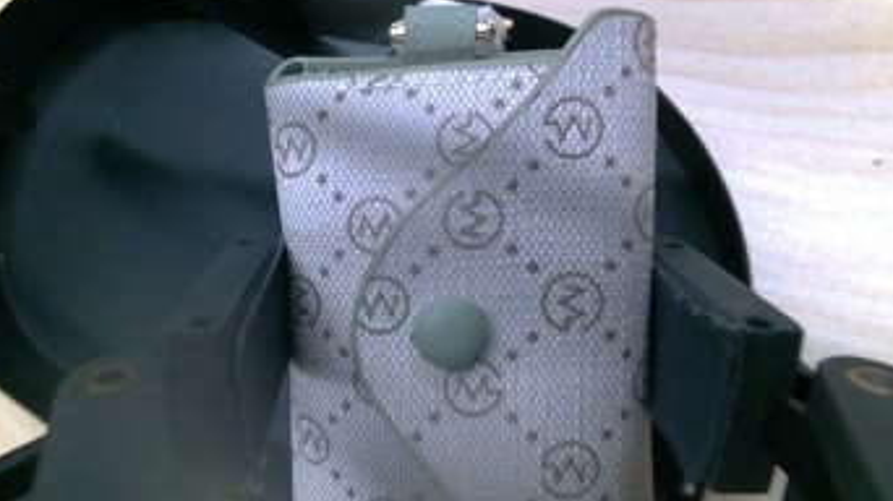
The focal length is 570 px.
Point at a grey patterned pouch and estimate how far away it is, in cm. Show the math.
Location: (466, 163)
Opposite edges: (293, 275), (648, 275)
Apparent span = 648 − 293 = 355 px
Actual span ≈ 5.2 cm
Depth = focal length × actual span / apparent span = 570 × 5.2 / 355 = 8.3 cm
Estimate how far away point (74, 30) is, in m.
0.241
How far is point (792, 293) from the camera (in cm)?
12.8
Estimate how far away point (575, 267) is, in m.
0.078
